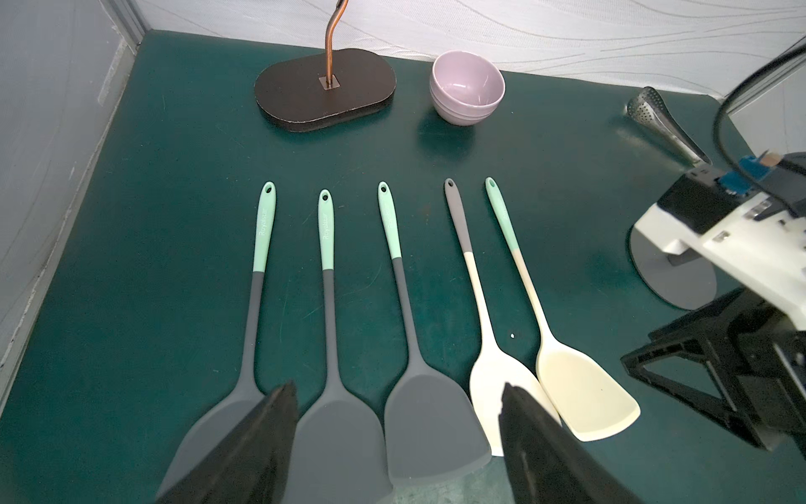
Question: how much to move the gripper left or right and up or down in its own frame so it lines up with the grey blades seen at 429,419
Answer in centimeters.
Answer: Right by 3.1cm / down by 18.9cm.

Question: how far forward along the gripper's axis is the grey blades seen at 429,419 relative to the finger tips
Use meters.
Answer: 0.118m.

